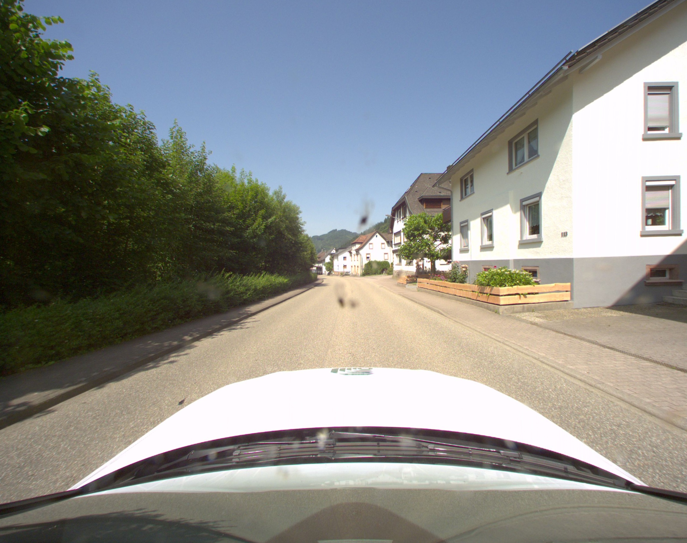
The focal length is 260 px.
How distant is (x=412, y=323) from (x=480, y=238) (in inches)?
337

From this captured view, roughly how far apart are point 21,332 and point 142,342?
6.72ft

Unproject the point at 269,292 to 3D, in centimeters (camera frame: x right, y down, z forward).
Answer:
(-527, 149, 1726)

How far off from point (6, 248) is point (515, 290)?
44.2 ft

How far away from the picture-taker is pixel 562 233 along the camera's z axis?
335 inches

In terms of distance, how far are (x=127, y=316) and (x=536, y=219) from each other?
44.3 ft

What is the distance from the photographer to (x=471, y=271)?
47.8 feet

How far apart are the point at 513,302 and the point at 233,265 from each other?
14.8 m

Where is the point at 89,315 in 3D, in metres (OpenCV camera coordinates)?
(-5.36, 0.92, 5.32)

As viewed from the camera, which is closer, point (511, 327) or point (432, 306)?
point (511, 327)

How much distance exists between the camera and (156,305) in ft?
22.4

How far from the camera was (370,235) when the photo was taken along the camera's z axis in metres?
70.6

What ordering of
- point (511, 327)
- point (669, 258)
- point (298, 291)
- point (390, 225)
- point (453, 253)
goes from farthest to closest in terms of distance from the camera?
point (390, 225), point (298, 291), point (453, 253), point (669, 258), point (511, 327)

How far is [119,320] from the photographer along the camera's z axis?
5988mm

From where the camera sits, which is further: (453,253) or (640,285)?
(453,253)

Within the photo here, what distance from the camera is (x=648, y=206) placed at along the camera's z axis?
8.20 m

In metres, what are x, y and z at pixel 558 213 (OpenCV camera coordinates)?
(7.09, -1.89, 8.65)

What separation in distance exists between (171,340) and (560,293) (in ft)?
36.8

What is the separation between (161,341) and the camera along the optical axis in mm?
6103

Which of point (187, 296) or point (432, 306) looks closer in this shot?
point (187, 296)

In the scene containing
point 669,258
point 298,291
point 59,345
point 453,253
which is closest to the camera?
point 59,345

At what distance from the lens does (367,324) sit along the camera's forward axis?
290 inches

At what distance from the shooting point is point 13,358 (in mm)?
4156
